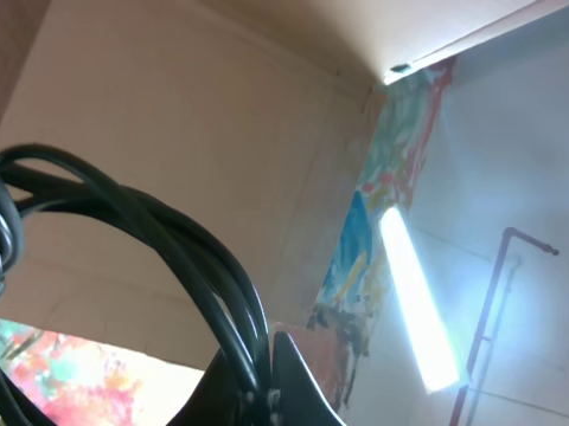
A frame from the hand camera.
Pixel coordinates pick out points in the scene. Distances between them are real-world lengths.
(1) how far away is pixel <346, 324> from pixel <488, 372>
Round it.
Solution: 3 feet
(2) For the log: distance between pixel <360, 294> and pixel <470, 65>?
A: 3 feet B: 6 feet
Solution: B: 6 feet
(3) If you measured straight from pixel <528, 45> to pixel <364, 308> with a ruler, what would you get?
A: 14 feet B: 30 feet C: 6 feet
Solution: C: 6 feet
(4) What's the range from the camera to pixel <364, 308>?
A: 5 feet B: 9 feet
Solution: B: 9 feet
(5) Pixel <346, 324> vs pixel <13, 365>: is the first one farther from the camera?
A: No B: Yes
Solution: B: Yes
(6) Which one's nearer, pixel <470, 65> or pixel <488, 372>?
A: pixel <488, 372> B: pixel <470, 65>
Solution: A: pixel <488, 372>
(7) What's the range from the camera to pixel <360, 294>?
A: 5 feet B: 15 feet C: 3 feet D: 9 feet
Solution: D: 9 feet
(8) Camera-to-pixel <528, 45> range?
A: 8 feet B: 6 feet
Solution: A: 8 feet
